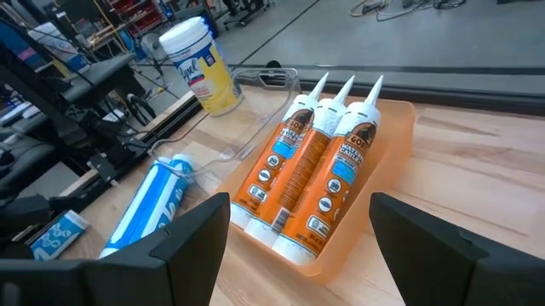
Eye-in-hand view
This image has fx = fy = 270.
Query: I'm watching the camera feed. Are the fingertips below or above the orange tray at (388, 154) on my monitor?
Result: In the photo, the fingertips are below the orange tray at (388, 154).
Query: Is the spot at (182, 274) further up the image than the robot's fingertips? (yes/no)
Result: No.
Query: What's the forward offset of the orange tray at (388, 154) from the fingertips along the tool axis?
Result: In the gripper's forward direction, the gap from the tips to the orange tray measures 19.5 centimeters.
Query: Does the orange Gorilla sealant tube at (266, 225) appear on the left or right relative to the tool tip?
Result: To grasp the orange Gorilla sealant tube at (266, 225), the jaws have to slide left.
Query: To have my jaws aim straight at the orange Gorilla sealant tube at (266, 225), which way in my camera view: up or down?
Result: In my own camera frame, to point at the orange Gorilla sealant tube at (266, 225) I have to go down.
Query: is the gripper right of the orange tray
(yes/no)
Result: no
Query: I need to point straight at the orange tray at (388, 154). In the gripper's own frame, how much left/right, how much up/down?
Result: The alignment correction needed for the orange tray at (388, 154) in the tool frame is 12.1 centimeters to the right and 5.7 centimeters down.
